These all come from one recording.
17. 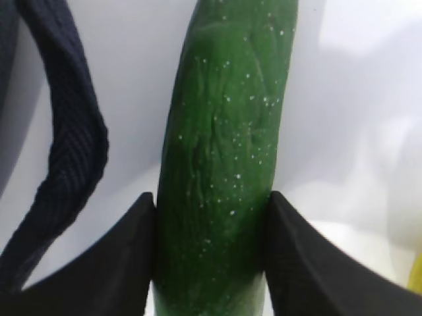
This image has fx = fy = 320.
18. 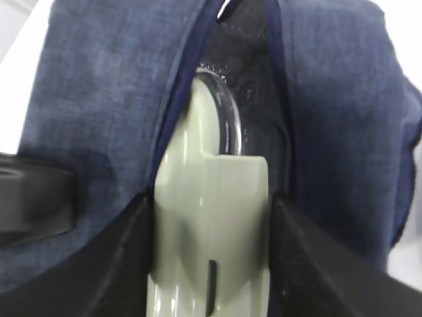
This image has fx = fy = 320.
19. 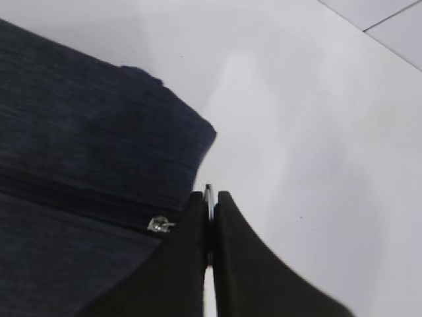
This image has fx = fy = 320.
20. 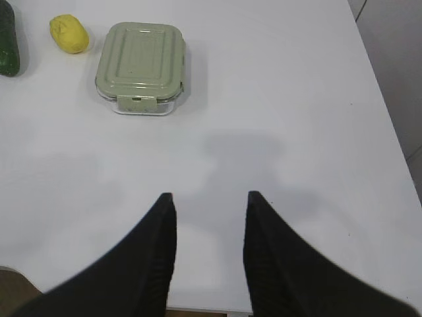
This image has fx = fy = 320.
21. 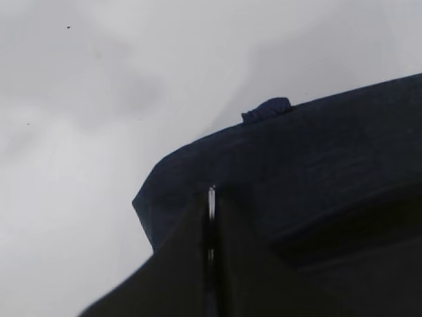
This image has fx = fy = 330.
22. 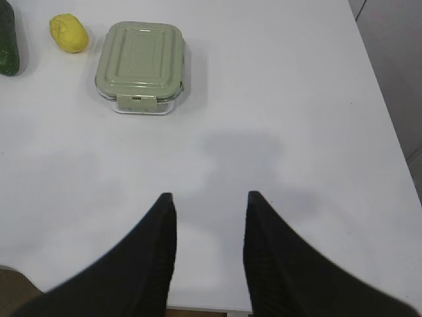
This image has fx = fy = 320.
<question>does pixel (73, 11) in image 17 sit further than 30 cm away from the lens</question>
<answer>No</answer>
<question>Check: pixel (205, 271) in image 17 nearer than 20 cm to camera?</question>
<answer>Yes</answer>
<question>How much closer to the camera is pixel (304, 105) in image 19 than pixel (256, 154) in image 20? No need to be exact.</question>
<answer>7 cm</answer>
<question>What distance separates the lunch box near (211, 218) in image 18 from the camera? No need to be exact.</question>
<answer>10 cm</answer>
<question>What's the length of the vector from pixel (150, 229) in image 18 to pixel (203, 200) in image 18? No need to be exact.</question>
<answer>2 cm</answer>
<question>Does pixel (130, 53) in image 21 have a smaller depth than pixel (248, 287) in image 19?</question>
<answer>No</answer>
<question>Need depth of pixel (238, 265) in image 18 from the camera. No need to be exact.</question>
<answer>10 cm</answer>
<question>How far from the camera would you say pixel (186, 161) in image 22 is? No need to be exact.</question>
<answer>40 cm</answer>
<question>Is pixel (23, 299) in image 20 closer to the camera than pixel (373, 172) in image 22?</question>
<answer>Yes</answer>
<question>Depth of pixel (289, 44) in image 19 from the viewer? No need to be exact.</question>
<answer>35 cm</answer>
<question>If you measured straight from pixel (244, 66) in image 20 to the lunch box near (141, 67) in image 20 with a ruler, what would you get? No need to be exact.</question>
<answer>18 cm</answer>
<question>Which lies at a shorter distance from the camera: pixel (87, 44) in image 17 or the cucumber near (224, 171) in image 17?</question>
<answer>The cucumber near (224, 171) in image 17</answer>
